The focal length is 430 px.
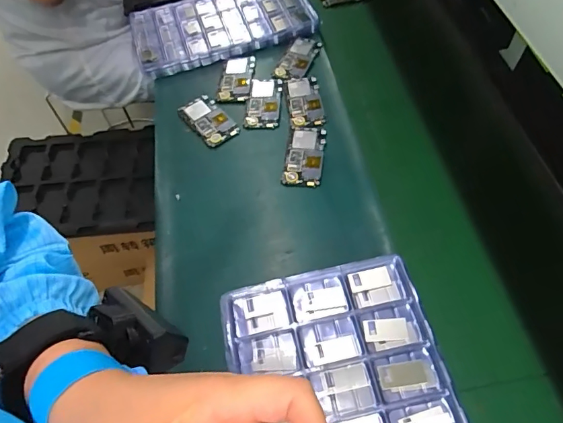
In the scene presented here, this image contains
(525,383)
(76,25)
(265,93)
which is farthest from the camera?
(76,25)

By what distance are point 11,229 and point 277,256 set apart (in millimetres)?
389

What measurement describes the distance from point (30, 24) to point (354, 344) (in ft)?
3.020

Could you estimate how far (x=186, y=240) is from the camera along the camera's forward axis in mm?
658

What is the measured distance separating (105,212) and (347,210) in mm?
652

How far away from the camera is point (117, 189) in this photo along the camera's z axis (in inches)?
41.69

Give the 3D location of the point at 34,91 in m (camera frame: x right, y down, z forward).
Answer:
(-0.749, -0.365, 1.329)

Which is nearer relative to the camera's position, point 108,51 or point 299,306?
point 299,306

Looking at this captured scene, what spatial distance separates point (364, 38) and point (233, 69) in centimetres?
26.4

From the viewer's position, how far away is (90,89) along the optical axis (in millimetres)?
1056

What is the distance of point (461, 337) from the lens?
1.967 ft

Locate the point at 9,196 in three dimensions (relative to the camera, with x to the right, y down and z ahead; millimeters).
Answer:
(-174, -10, 281)

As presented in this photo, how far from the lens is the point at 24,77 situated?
1.290 meters

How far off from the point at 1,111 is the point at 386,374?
1431 millimetres

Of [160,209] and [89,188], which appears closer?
[160,209]

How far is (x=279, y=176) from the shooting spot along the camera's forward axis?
700mm

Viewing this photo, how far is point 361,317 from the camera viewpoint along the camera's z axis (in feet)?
1.453

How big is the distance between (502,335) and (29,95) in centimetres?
140.6

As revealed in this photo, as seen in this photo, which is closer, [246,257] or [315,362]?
[315,362]

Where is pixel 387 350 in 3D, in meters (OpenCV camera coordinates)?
(0.105, 0.137, 0.424)

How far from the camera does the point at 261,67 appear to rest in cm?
80.7

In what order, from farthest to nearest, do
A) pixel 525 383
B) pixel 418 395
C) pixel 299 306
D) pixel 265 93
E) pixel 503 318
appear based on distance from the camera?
1. pixel 265 93
2. pixel 503 318
3. pixel 525 383
4. pixel 299 306
5. pixel 418 395

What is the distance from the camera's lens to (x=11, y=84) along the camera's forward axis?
1295mm
